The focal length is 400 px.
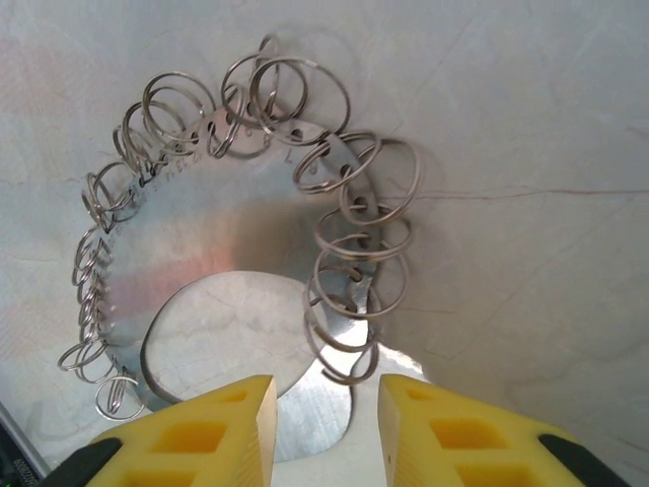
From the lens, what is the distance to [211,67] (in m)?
0.13

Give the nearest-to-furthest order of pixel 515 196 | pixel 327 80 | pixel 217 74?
pixel 515 196, pixel 327 80, pixel 217 74

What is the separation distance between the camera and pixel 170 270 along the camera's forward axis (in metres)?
0.16

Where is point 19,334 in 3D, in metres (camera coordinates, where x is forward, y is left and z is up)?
(0.297, 0.226, -0.067)

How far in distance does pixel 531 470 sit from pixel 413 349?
0.04 metres

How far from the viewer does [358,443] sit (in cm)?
11.6

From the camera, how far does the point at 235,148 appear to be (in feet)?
0.42

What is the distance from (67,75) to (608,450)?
245 millimetres

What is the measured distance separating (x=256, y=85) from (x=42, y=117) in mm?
167

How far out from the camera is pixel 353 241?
0.10m

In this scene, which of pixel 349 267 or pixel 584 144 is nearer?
pixel 584 144

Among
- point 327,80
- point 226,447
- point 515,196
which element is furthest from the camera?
point 327,80

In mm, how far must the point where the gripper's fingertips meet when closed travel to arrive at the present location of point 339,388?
25

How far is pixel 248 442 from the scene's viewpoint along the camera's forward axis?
0.224ft

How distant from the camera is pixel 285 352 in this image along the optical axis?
0.421ft

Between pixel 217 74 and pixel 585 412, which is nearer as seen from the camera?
pixel 585 412

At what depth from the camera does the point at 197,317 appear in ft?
0.51

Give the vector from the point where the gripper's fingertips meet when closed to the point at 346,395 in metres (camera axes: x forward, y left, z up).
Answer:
(0.023, -0.006, -0.009)

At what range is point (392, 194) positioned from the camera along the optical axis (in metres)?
0.10

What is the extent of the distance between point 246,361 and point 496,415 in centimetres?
9.2

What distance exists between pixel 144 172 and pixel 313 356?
0.333 feet

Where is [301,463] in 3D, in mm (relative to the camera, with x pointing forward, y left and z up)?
(132, 6, -73)

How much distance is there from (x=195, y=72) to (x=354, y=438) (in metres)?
0.13

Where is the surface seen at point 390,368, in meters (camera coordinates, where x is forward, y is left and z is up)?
(0.106, -0.019, -0.033)

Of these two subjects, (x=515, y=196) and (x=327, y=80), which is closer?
(x=515, y=196)

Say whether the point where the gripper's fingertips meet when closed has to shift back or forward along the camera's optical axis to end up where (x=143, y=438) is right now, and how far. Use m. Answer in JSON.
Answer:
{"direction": "back", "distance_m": 0.028}

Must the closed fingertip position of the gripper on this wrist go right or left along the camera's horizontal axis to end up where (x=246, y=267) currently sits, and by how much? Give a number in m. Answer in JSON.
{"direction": "left", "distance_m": 0.026}
